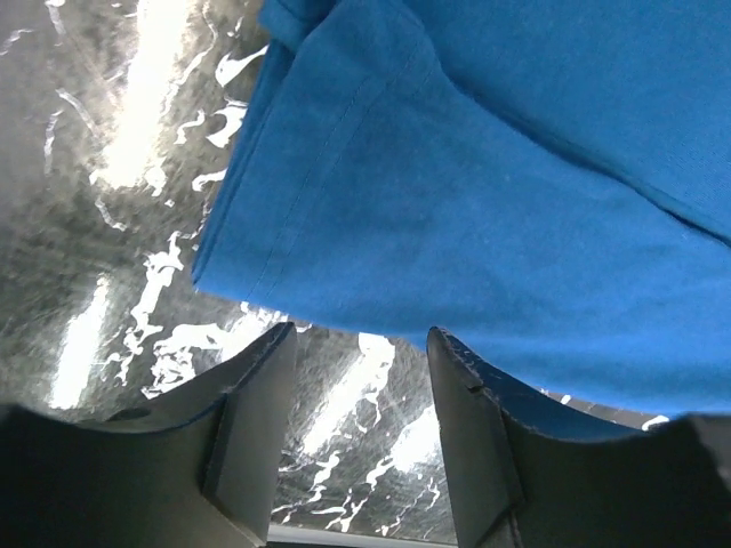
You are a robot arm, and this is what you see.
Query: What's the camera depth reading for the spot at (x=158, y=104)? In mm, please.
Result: The camera is 136 millimetres from the spot at (x=158, y=104).
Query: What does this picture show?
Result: A piece of blue fabric with a stitched hem lies on a dark, marbled surface, with two dark gripper fingers in the foreground.
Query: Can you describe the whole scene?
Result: A blue cloth item, possibly a garment, is spread over a glossy dark surface with white marble-like veins. Part of it is folded or overlapping, and bright streaks of light reflect off the surface. Two dark gripper fingers reach in from the bottom of the view.
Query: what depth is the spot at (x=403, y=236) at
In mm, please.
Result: 170 millimetres.
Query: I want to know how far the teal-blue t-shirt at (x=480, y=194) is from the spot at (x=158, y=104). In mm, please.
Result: It comes to 112 millimetres.
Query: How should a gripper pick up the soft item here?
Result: Pinch it gently by an edge or fold.
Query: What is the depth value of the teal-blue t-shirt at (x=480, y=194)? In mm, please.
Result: The camera is 165 millimetres from the teal-blue t-shirt at (x=480, y=194).
